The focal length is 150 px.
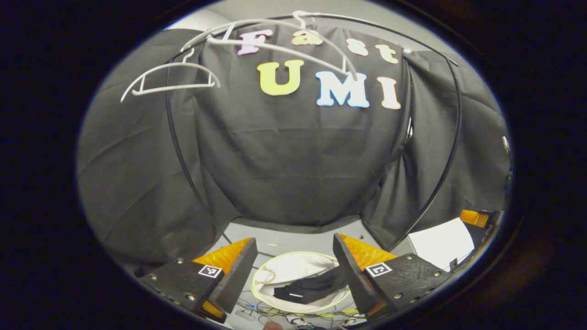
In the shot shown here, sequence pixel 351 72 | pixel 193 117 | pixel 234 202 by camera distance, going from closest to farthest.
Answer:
pixel 351 72 < pixel 193 117 < pixel 234 202

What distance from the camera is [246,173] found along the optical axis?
3.653 ft

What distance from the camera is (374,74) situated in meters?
0.709

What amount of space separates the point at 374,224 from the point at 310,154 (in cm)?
96.4

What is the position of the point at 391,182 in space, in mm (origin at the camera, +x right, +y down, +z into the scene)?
(895, 165, 1112)

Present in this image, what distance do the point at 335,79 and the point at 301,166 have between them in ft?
2.451

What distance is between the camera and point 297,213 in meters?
1.205

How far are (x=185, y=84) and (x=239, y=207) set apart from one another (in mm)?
1334

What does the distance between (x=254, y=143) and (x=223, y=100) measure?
44.8 cm

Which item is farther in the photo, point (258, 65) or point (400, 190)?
point (400, 190)

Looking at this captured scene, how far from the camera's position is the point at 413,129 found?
0.859 metres

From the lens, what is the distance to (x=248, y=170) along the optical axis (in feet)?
3.622

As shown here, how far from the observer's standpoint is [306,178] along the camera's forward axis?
1091 mm

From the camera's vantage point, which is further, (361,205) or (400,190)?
(361,205)

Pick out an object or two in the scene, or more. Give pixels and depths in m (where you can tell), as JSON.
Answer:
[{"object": "grey floor", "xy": [293, 238], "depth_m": 1.103}, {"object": "laundry hamper", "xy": [275, 270]}]

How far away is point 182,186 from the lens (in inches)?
32.25

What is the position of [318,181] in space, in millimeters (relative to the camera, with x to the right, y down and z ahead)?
(192, 134, 1092)

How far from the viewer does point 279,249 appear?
3.247 feet
